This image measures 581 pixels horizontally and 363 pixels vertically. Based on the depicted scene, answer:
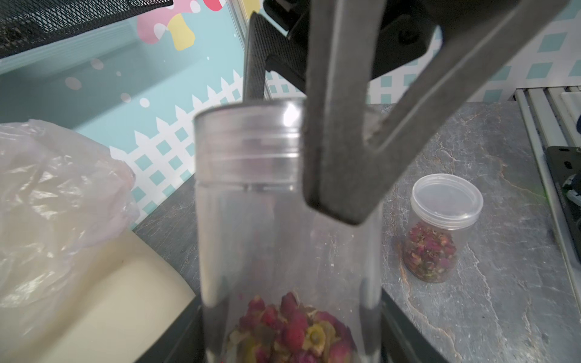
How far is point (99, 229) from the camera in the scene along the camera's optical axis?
4.56 inches

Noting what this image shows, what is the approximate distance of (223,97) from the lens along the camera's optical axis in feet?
2.268

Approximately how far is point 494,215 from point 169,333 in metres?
0.388

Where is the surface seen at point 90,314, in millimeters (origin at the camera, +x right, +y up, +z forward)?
(-141, -90, 141)

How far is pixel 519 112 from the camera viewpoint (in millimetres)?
411

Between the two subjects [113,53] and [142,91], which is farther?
[142,91]

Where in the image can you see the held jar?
(251, 219)

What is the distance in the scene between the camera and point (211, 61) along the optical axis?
63.7 centimetres

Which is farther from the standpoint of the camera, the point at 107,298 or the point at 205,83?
the point at 205,83

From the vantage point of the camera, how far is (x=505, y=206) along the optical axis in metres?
0.287

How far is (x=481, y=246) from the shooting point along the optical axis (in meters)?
0.260

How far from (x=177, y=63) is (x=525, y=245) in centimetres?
77.1

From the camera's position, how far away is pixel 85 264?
0.374 ft

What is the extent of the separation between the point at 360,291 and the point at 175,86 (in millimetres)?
666

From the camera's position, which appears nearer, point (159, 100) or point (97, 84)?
point (97, 84)

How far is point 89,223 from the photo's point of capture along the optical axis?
10.9 cm

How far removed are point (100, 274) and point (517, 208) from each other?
18.65 inches

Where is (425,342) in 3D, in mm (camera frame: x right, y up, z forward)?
(40, -47, 61)
